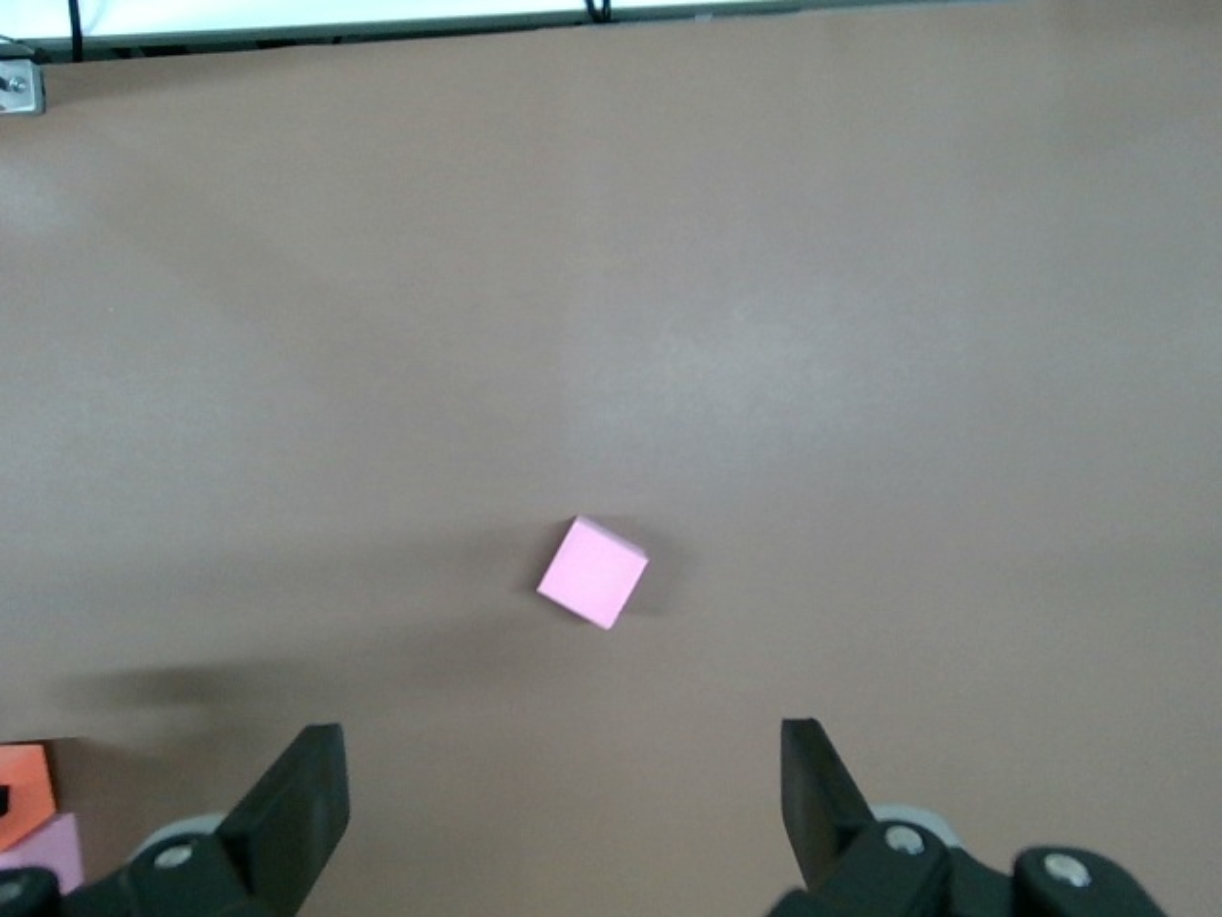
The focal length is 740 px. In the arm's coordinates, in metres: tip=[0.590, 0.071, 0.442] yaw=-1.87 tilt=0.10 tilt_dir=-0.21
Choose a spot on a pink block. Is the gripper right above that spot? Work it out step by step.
Pink block: pixel (592, 570)
Where the gripper would land: (601, 535)
Offset right in the image ≈ -0.008 m
Offset up in the image ≈ -0.026 m
Image right, in the arm's axes = (cos(yaw), sin(yaw)) = (cos(-1.87), sin(-1.87)) = (-0.295, -0.956)
Image up, in the arm's axes = (-sin(yaw), cos(yaw)) = (0.956, -0.295)
Move = offset right · image right + offset up · image up = -0.008 · (-0.295, -0.956) + (-0.026) · (0.956, -0.295) = (-0.022, 0.015) m
Target = tip + move = (0.590, 0.071) + (-0.022, 0.015) = (0.568, 0.086) m
Length of the move = √((-0.022)² + 0.015²) = 0.027 m
Lined up (within 0.02 m)? 0.027 ≥ 0.02, so no
